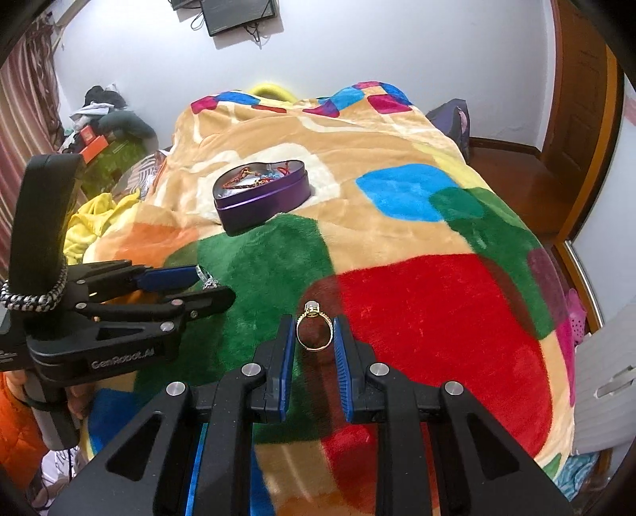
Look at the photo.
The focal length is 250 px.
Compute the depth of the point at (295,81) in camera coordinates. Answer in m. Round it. 1.17 metres
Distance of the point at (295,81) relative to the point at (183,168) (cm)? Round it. 123 centimetres
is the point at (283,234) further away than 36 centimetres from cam no
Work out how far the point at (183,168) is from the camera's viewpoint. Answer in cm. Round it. 35 centimetres
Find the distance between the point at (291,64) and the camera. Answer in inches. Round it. 42 inches
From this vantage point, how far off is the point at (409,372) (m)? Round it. 0.11 metres
